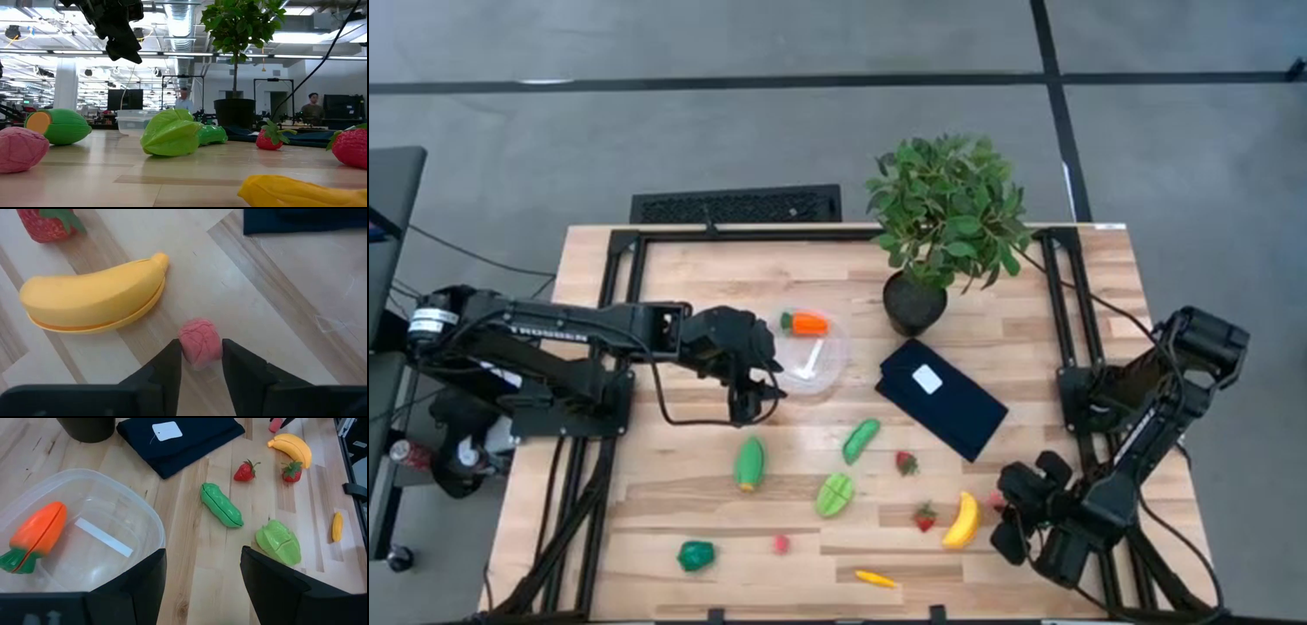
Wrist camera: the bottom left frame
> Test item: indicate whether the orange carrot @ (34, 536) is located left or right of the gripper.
left
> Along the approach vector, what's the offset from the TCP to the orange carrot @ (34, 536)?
3.5 in
